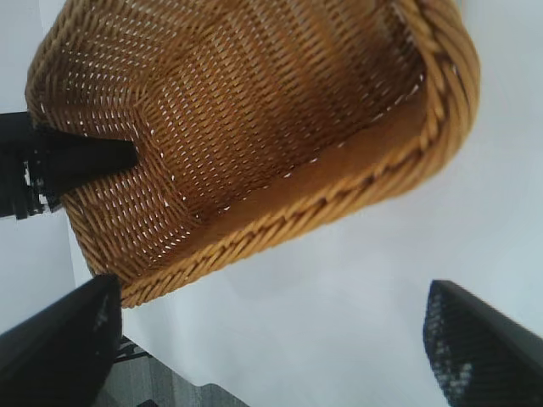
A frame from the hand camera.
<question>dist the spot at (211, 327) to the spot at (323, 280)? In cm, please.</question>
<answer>The distance is about 16 centimeters.</answer>
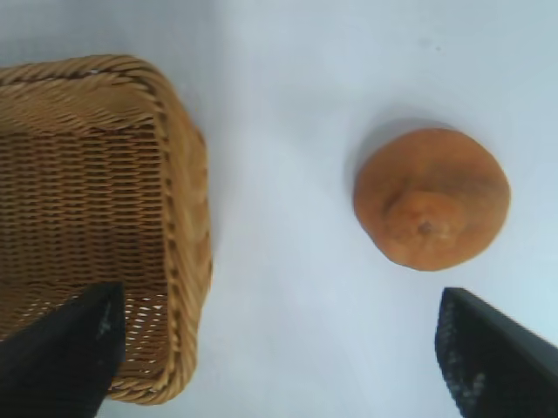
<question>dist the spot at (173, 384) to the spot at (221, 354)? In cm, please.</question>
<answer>The distance is about 8 centimeters.</answer>
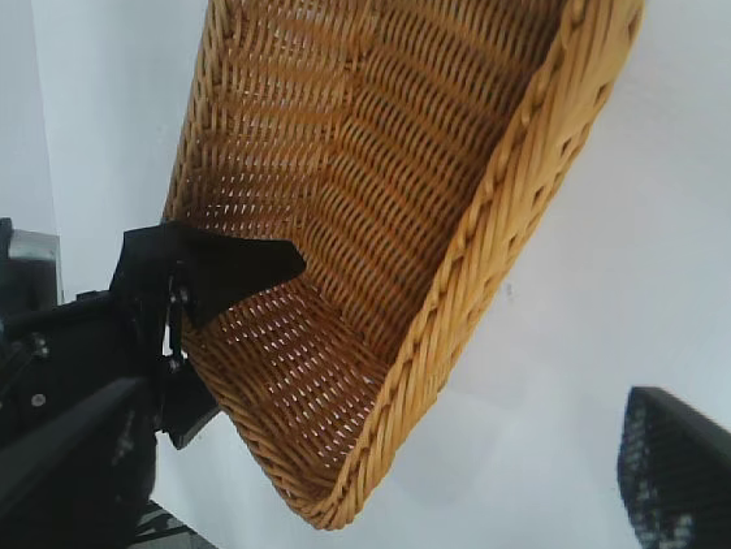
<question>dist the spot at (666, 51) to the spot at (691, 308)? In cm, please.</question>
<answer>The distance is about 10 centimeters.</answer>
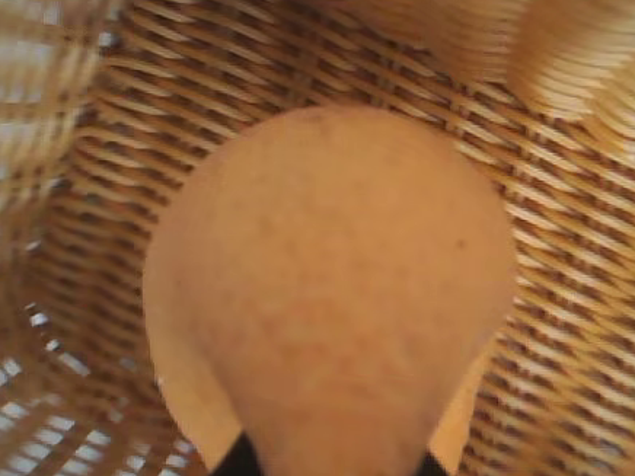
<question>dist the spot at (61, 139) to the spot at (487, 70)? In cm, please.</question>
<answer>The distance is about 11 centimeters.</answer>
